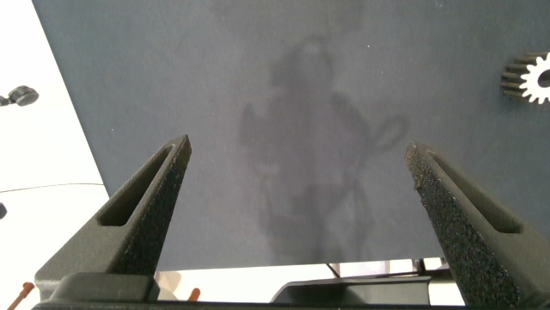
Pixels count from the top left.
depth of the spot at (510, 136):
283 mm
distance camera to the spot at (216, 127):
308 mm
distance from camera to the spot at (123, 110):
309 mm
the spot at (491, 184) range from camera:
302 mm
the spot at (347, 127) observed depth:
296 mm
the spot at (106, 51) distance from lens:
288 mm
